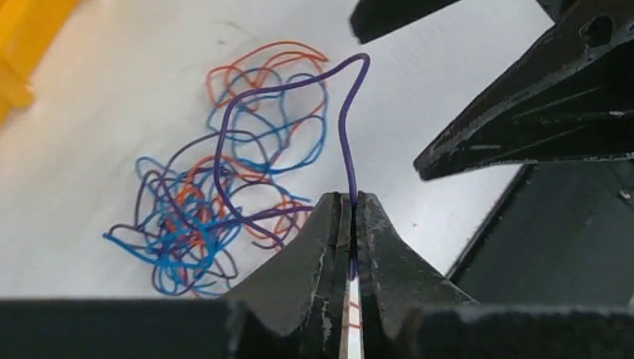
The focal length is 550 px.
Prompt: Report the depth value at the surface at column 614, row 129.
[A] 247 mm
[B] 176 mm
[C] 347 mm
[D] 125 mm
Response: [B] 176 mm

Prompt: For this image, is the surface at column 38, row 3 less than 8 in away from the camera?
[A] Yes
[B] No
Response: [B] No

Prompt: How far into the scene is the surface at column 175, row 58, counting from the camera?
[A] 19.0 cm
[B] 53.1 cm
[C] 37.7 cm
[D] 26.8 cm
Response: [C] 37.7 cm

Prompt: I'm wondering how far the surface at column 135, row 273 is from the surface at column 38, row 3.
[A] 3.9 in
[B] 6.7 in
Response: [B] 6.7 in

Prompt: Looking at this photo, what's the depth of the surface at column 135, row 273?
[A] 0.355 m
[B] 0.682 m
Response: [A] 0.355 m

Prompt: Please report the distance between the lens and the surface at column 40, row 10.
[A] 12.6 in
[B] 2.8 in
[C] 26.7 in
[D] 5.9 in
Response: [A] 12.6 in

